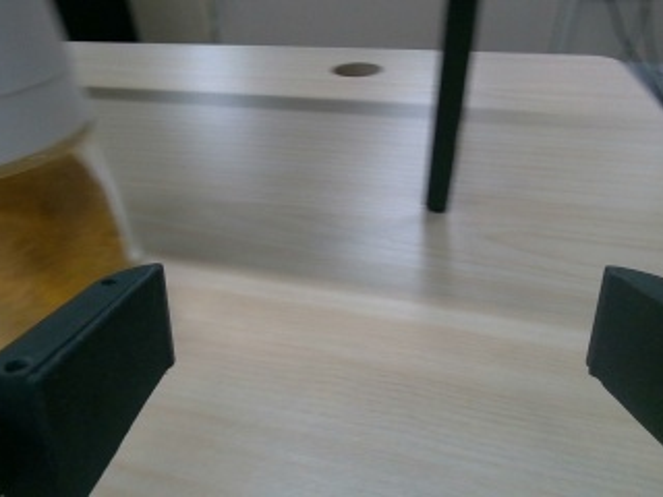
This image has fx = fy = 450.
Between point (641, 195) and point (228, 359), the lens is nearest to point (228, 359).
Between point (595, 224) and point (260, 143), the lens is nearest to point (595, 224).
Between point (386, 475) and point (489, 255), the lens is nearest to point (386, 475).
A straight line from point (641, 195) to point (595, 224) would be 2.1 inches long.
